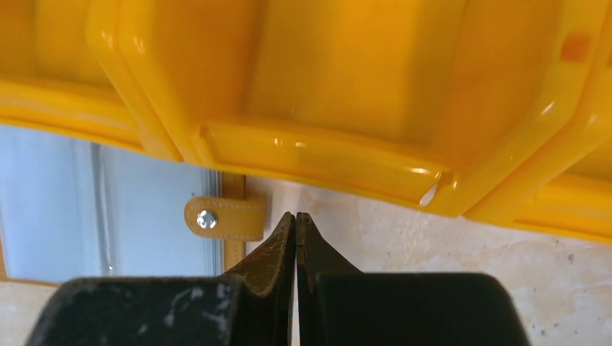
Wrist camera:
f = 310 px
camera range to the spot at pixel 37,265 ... 19.0cm
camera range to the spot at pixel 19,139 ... 18.2cm
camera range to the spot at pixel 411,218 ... 16.1cm
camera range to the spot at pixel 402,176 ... 11.6cm
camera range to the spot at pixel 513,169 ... 9.1cm
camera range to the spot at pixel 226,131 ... 11.6cm
